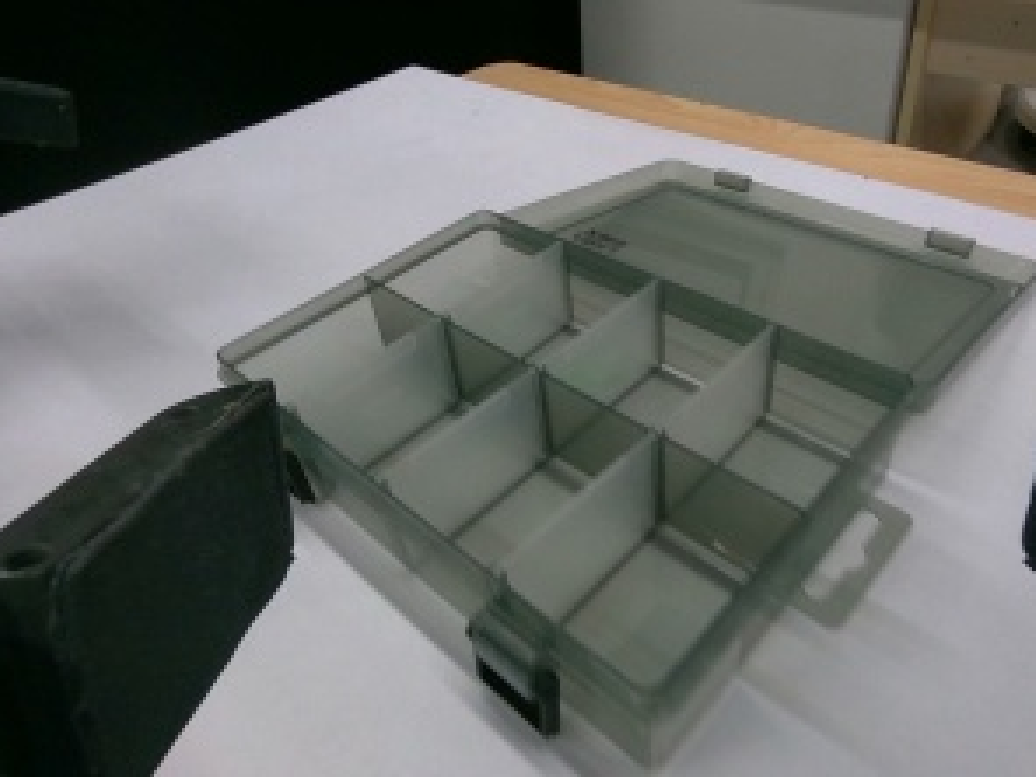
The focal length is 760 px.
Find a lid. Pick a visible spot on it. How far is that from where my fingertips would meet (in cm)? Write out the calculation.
Where the fingertips would meet: at (646, 400), depth: about 11.2 cm
Lid: at (890, 288), depth: about 32.7 cm
Forward = object depth - fingertip depth = 32.7 - 11.2 = 21.5 cm
Right of the fingertips: about 12.2 cm
Down from the fingertips: about -3.6 cm
Straight-line distance = sqrt(forward^2 + right^2 + down^2) = sqrt(21.5^2 + 12.2^2 + (-3.6)^2) = 25.0 cm
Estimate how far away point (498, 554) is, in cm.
23.6
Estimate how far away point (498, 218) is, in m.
0.329
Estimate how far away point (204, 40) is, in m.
0.990
